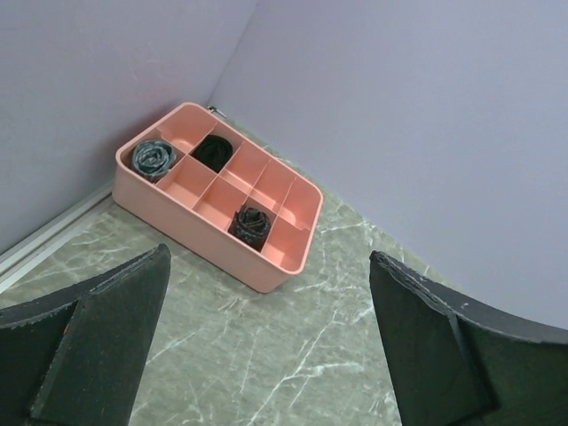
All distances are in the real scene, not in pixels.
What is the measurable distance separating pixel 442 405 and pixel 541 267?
36.60 inches

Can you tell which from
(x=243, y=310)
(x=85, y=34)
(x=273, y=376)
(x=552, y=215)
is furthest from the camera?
(x=552, y=215)

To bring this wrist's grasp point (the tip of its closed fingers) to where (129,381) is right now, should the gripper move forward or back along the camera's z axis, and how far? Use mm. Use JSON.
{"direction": "back", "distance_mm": 38}

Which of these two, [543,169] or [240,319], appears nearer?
[240,319]

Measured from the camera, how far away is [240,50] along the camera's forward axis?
75.0 centimetres

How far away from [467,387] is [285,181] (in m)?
0.632

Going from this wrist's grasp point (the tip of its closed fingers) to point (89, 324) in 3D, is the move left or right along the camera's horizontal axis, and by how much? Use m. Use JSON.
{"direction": "left", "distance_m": 0.044}

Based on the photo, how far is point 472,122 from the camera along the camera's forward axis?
0.688 metres

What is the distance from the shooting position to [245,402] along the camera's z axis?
0.435 meters

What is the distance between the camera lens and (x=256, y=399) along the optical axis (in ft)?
1.459

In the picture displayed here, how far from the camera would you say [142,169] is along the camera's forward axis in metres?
0.498

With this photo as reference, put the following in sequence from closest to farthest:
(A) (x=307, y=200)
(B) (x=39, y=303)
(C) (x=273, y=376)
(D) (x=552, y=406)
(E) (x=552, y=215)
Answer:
(D) (x=552, y=406), (B) (x=39, y=303), (C) (x=273, y=376), (A) (x=307, y=200), (E) (x=552, y=215)

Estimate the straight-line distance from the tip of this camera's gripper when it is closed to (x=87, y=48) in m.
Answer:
0.319

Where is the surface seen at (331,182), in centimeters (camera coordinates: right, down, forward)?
(11.9, -8.1, 85.4)

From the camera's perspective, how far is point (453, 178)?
761 mm

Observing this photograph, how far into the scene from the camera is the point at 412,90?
27.18 inches

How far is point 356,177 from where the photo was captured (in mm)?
826

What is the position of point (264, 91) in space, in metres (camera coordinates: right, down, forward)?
(-0.042, -0.279, 0.785)

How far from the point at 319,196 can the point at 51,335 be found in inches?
23.64

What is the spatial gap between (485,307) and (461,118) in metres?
0.710

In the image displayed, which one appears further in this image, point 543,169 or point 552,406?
point 543,169

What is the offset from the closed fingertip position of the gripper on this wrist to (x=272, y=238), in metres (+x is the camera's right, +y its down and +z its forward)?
(-0.012, 0.024, 0.477)

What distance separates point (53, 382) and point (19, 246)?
425 millimetres

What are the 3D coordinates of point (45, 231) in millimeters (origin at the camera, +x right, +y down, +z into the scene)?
(-301, 20, 437)

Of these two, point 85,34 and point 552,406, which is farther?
point 85,34

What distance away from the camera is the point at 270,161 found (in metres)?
0.676

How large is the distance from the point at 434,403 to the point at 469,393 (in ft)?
0.064
